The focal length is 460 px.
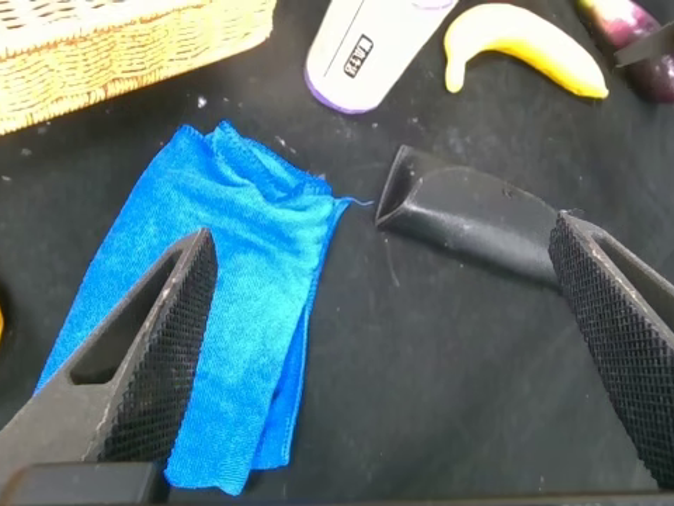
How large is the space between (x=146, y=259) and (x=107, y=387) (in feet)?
0.565

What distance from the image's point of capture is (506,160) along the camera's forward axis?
1.252ft

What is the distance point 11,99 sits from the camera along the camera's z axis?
0.228 m

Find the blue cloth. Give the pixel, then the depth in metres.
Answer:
[254, 305], 0.245 metres

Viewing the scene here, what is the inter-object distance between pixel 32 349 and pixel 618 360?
0.250 metres

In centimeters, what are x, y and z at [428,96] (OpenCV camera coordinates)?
(7.5, -12.7, 36.7)

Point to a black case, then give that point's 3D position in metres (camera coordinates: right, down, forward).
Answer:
[482, 224], at (0.099, -0.020, 0.307)

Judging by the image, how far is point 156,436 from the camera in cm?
8.5

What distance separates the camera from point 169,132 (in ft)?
0.919

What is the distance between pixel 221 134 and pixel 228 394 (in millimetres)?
147

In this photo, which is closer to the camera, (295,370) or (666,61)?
(295,370)

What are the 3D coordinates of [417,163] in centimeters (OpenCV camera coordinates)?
(5.8, -6.4, 32.6)

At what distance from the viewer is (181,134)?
266 millimetres

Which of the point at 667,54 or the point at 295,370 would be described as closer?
the point at 295,370

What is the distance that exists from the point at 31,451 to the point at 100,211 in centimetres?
21.5

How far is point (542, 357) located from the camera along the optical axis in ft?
1.113

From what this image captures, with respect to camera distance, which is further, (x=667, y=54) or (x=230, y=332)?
(x=667, y=54)

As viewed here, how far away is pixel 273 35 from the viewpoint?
0.327m

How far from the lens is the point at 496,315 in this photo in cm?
33.4
